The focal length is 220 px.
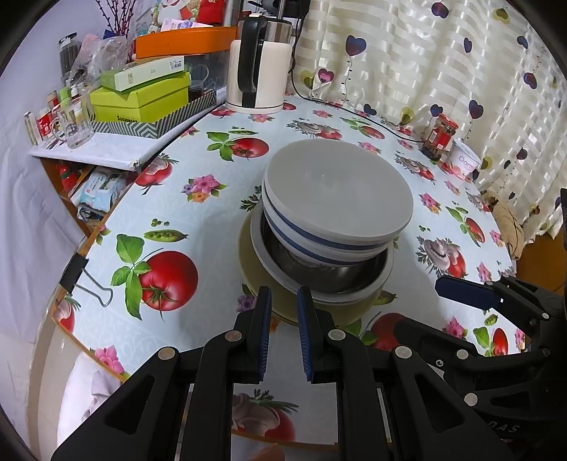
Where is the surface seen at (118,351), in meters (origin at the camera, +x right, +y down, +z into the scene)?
(-0.155, 0.107, 0.141)

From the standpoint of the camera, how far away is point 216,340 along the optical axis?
0.07 metres

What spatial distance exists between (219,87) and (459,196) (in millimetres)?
740

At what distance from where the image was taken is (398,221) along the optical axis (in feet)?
0.40

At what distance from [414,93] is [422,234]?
498 millimetres

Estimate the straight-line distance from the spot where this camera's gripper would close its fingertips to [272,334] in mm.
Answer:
73

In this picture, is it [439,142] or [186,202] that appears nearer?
[186,202]

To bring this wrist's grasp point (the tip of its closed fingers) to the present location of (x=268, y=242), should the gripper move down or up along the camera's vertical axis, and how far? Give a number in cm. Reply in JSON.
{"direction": "up", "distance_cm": 3.2}

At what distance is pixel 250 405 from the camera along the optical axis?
0.14 metres

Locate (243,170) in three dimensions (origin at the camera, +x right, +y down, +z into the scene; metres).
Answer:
(-0.055, -0.098, 0.305)

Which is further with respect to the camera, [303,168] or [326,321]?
[303,168]

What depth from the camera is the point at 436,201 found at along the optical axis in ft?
1.16

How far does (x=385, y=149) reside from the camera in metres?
0.43

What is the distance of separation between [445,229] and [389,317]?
0.23 metres

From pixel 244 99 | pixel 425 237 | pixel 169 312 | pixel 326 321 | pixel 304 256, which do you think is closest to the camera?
pixel 326 321

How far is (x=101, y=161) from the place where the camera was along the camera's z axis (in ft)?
0.97

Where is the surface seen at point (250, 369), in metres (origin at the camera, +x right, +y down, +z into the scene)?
(-0.011, 0.046, 0.066)

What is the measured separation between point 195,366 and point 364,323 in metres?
0.18

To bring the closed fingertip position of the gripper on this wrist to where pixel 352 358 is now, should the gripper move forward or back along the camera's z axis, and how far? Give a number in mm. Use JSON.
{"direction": "back", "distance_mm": 67}

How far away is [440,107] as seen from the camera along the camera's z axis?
0.43 meters

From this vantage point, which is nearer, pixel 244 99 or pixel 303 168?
pixel 303 168

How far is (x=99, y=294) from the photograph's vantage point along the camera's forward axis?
0.553 ft

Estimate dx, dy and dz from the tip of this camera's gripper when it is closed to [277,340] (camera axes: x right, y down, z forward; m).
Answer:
(-0.004, 0.056, 0.049)

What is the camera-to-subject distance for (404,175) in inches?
14.93

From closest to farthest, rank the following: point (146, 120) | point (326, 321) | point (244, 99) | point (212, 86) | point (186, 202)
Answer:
point (326, 321), point (186, 202), point (146, 120), point (244, 99), point (212, 86)

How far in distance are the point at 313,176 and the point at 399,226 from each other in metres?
0.07

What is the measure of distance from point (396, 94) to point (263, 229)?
0.63 metres
